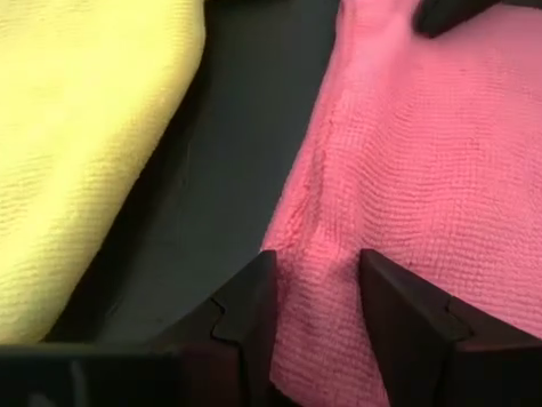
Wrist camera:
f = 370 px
<question>I need the approach-axis distance from the fingertips to the pink cloth near (471, 167).</question>
<answer>~2.1cm.</answer>
<question>Operator question: is the yellow towel near (56, 73) on the right of the gripper? (yes/no)</question>
<answer>No.</answer>
<question>how much to move the arm left or right and up or down so it lines up with the pink cloth near (471, 167)</question>
<answer>Right 5.1cm / up 2.6cm.</answer>
<question>What's the along-axis gap between the gripper tips and the yellow towel near (56, 73)?</question>
<answer>~3.9cm.</answer>
<question>Estimate the vertical offset, in the end effector's frame, from the end-effector axis to the yellow towel near (56, 73).</question>
<answer>Up 5.5cm.</answer>
